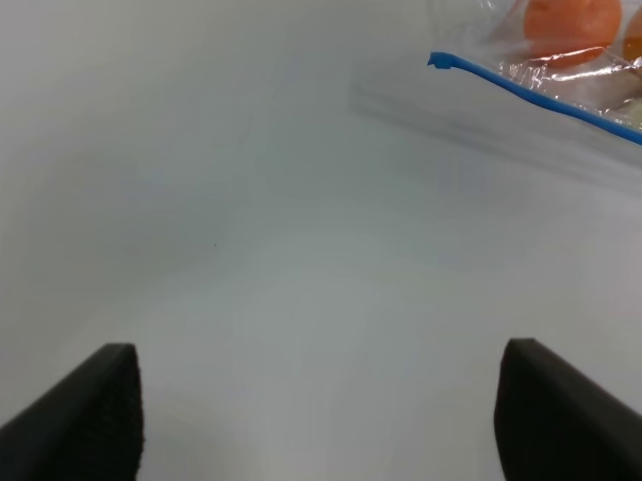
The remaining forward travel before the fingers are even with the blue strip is 35.7 centimetres.
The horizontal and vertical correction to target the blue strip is 9.4 centimetres to the right and 0.7 centimetres up.
